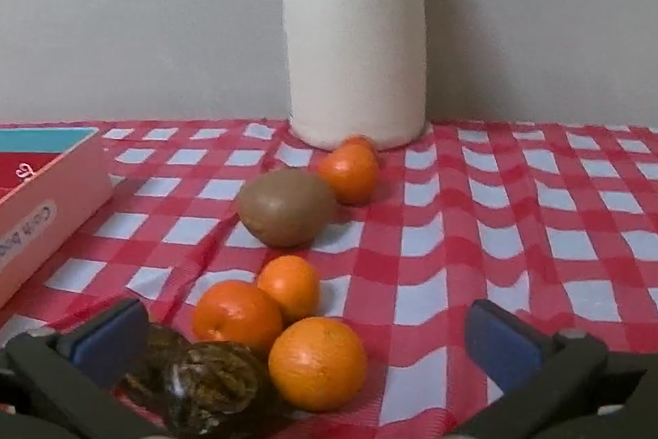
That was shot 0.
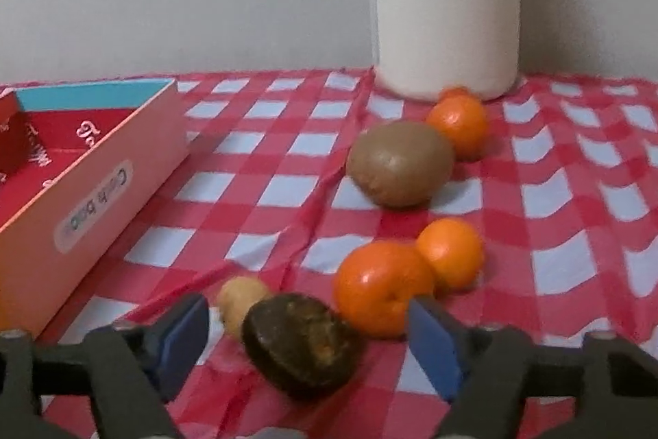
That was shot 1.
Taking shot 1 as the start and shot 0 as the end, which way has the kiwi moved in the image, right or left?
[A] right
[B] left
B
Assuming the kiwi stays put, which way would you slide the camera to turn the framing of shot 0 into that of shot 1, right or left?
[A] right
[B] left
B
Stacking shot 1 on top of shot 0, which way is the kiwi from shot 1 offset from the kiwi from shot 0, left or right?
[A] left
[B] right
B
